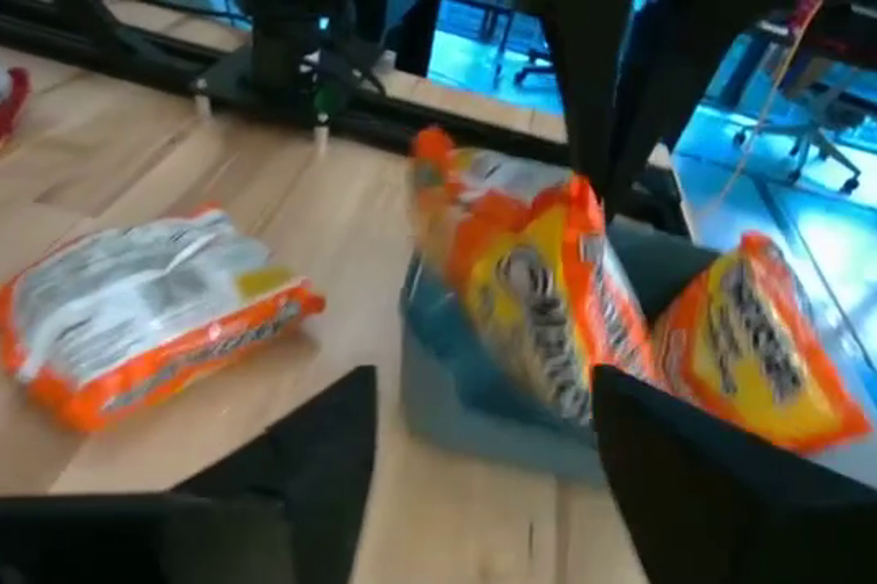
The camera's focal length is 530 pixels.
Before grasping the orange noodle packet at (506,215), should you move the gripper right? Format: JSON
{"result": true}

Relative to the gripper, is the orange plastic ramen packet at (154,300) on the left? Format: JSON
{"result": true}

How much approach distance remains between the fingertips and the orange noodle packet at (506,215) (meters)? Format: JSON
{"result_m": 0.077}

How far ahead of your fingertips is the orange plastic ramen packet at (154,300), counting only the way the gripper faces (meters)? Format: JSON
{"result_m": 0.137}

